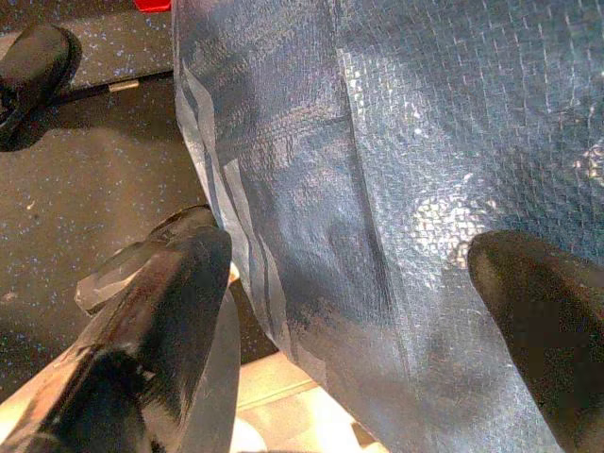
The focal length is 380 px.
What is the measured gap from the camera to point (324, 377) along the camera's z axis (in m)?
0.21

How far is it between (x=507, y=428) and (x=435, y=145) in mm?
89

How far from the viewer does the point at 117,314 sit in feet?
0.20

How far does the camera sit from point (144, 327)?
0.198 feet

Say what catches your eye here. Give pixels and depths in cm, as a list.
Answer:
- blue woven cover (396, 142): 11.2 cm
- dark speckled floor (85, 170): 57.5 cm

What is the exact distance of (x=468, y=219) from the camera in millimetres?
107

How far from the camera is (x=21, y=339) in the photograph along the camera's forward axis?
1.978 feet

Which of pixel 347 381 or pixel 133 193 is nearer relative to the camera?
pixel 347 381

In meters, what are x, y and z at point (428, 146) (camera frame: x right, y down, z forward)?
(0.036, -0.021, 0.107)

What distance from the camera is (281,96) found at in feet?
0.52

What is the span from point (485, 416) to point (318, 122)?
11.5cm

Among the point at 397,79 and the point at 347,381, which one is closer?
the point at 397,79

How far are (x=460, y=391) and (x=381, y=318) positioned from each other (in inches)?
1.38

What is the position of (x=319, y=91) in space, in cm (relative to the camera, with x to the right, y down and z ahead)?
(0.7, -4.7, 13.5)

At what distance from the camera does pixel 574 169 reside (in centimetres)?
8.8

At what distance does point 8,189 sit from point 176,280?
0.64 metres

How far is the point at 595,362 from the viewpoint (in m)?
0.06
